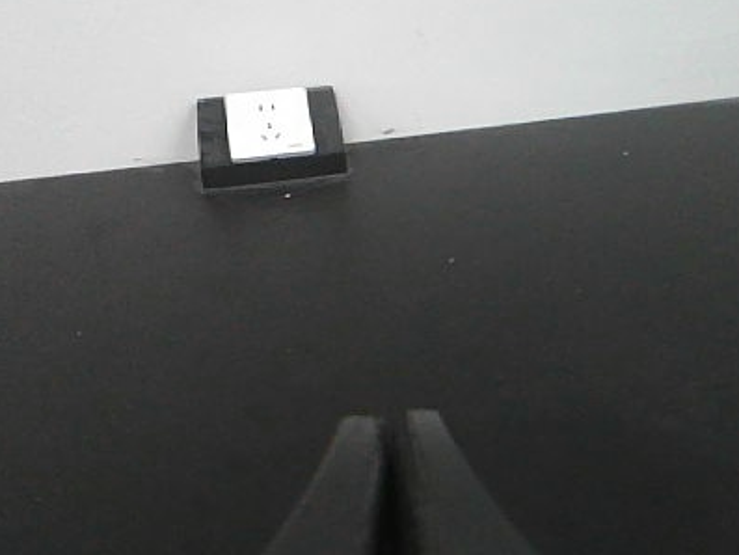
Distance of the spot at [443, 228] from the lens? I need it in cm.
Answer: 78.9 centimetres
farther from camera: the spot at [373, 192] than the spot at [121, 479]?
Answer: yes
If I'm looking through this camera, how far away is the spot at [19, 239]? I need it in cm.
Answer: 83.7 centimetres
